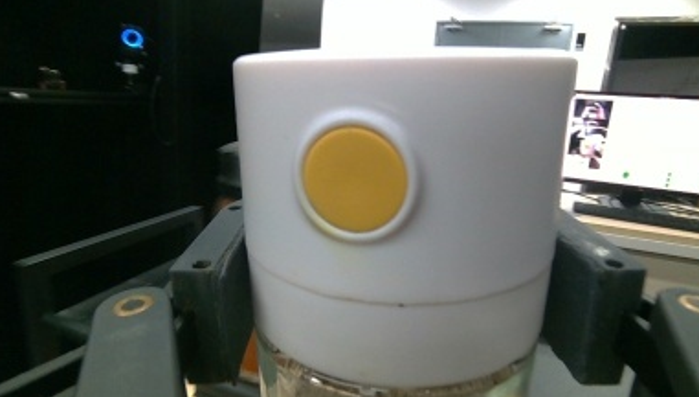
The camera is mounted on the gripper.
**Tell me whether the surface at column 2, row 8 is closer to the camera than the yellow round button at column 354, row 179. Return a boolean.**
False

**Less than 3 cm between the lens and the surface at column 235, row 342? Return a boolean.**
False

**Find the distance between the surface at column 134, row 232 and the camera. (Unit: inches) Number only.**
12.1

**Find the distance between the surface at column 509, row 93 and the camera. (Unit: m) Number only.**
0.056

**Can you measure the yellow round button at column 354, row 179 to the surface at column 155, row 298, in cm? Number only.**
4.3

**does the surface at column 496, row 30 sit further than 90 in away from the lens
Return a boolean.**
True

